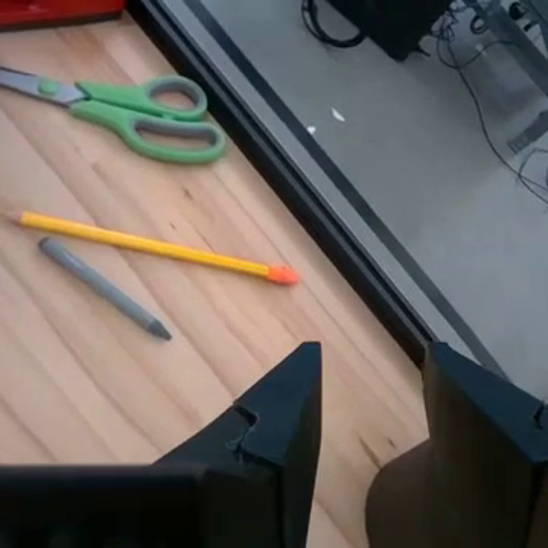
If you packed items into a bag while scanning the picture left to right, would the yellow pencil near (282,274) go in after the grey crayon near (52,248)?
Yes.
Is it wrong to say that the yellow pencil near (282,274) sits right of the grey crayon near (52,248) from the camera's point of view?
No.
